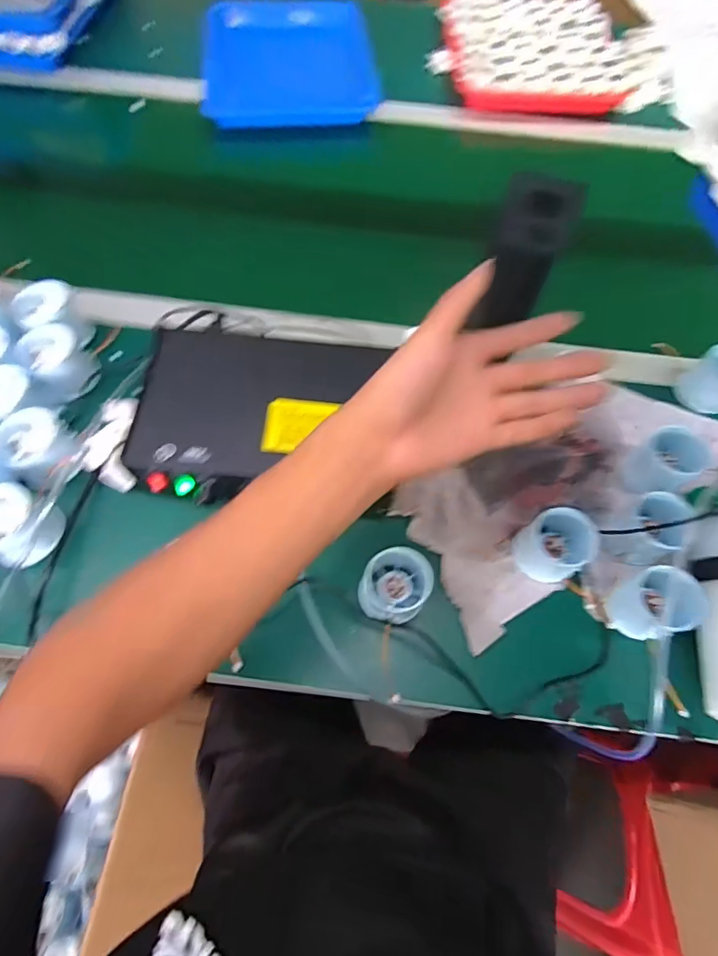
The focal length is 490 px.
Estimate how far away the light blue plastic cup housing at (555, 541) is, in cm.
42.8
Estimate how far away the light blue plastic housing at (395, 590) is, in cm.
41.0
